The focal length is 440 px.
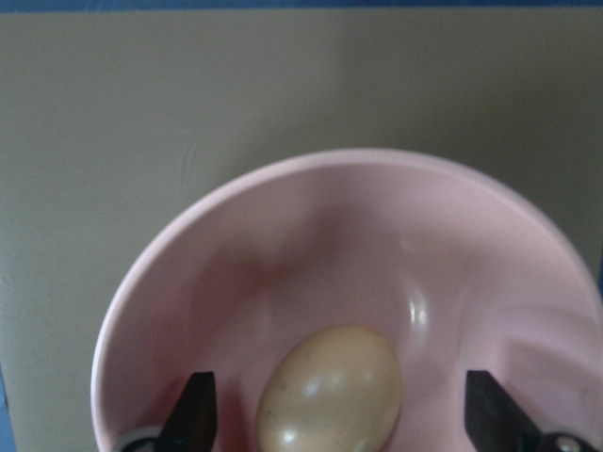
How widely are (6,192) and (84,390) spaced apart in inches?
3.13

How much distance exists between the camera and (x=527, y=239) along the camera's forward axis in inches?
4.33

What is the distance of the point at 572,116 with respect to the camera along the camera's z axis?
0.152 m

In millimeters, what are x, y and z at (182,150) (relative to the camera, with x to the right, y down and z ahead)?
(-42, -26, 149)

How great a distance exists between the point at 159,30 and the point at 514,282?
135 mm

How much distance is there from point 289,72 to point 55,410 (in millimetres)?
156

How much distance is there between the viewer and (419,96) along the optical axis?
148 mm

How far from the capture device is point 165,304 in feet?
0.404

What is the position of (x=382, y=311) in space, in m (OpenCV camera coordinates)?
(0.028, 0.031, 0.159)

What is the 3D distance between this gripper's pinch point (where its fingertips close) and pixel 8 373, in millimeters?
126

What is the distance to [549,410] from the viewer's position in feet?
0.421

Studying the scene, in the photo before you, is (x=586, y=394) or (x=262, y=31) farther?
(x=262, y=31)

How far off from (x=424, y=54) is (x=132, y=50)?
96mm

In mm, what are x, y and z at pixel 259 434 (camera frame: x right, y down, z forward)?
(-16, 71, 147)

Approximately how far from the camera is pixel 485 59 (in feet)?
0.481

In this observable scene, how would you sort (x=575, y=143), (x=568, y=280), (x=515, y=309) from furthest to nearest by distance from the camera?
(x=575, y=143) > (x=515, y=309) > (x=568, y=280)

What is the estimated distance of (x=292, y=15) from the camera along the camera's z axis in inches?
5.57

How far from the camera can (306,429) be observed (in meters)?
0.140

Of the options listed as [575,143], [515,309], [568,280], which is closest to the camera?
[568,280]

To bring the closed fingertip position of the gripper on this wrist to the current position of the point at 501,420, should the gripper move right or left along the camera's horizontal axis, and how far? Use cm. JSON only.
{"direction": "right", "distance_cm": 4.2}

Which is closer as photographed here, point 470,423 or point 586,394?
point 586,394

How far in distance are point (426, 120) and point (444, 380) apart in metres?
0.093

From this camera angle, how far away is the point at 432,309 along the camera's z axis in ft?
0.514

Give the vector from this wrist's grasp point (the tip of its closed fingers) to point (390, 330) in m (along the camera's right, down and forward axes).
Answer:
(0.019, -0.020, 0.000)

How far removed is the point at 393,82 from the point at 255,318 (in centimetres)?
9.5

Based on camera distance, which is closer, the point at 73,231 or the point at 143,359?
the point at 143,359
